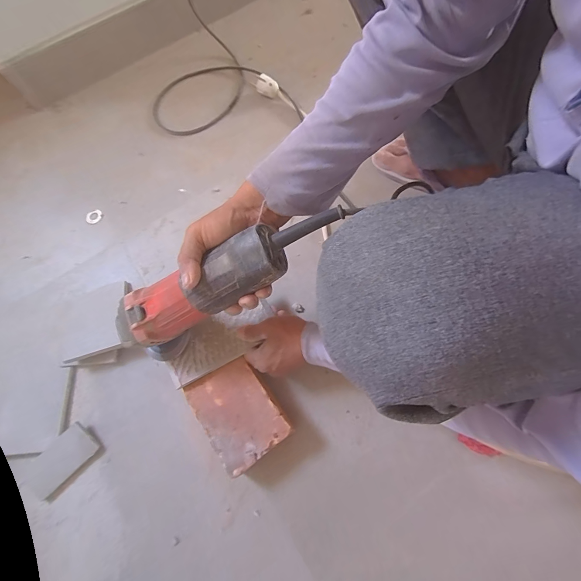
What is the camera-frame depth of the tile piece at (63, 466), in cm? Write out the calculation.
Edges: (30, 489), (90, 431)
Actual span parallel to the image plane ≈ 11.5 cm
Span in pixels = √((90 − 30)² + (489 − 431)²) = 83 px
Focal length ≈ 320 px
Depth = focal length × actual span / span in pixels = 320 × 11.5 / 83 = 44.3 cm
